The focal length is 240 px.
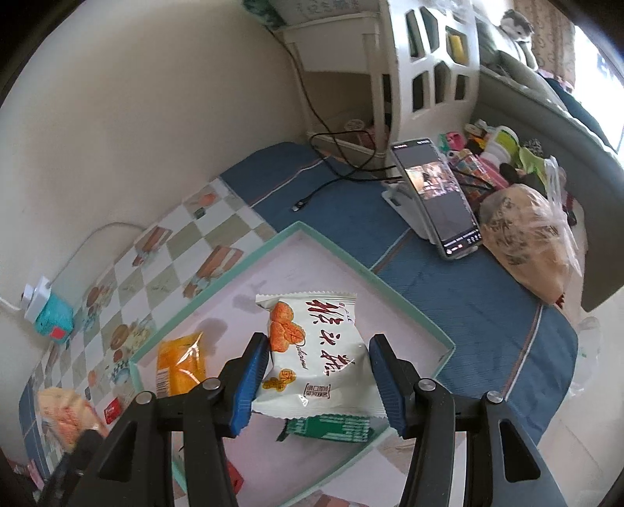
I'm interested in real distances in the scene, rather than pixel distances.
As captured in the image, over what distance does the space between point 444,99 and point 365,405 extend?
546 mm

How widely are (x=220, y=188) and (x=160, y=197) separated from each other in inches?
5.49

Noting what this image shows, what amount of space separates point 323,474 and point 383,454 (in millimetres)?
58

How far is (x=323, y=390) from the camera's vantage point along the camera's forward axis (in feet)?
0.320

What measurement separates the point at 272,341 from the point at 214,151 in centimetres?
47.1

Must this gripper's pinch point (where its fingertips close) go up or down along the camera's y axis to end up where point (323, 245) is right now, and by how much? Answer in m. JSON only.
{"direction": "up", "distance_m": 0.071}

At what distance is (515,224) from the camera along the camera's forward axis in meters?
0.217

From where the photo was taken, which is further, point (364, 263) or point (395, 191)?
point (395, 191)

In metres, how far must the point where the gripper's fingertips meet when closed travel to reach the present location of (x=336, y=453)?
0.134

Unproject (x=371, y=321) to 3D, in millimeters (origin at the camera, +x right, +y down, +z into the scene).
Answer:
(57, 47, 239)

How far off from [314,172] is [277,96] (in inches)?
9.26

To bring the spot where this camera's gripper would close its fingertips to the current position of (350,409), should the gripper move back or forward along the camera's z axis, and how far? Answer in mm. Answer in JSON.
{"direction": "back", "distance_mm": 33}

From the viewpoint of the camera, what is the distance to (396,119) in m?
0.269

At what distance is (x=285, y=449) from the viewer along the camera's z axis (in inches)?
7.10

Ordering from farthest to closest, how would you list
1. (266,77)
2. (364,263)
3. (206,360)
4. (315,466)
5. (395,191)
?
(266,77)
(395,191)
(364,263)
(206,360)
(315,466)

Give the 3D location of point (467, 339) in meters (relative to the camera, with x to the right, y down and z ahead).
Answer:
(0.160, 0.068, 0.211)

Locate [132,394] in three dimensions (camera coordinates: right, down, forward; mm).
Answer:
(-250, 162, 224)

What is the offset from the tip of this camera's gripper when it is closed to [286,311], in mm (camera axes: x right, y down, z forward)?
(-15, -19, -16)

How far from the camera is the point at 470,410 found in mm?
60

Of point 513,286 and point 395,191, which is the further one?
point 395,191

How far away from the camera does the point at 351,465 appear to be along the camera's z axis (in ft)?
0.543

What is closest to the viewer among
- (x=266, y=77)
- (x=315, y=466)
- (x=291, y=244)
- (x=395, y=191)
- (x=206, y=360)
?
(x=315, y=466)

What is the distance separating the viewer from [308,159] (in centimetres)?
42.9

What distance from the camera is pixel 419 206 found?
0.850 ft

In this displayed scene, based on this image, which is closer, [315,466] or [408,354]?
[315,466]

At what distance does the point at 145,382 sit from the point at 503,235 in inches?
19.25

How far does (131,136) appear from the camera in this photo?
0.281 meters
